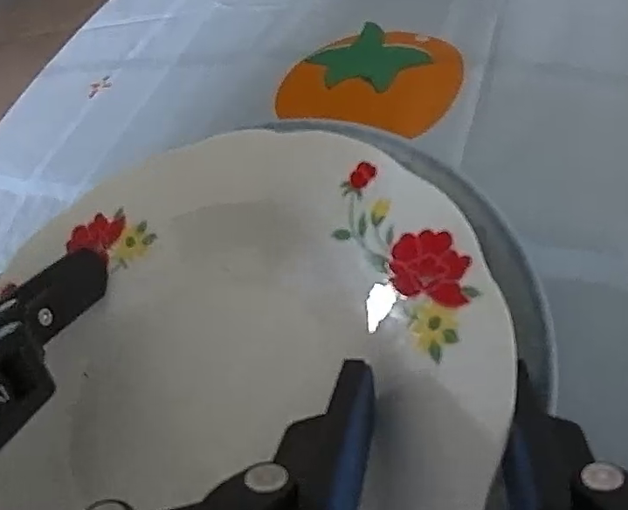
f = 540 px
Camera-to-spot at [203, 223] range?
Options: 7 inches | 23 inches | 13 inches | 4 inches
7 inches
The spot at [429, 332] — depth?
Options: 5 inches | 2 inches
5 inches
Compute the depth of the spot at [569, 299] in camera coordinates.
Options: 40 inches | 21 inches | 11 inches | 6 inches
6 inches
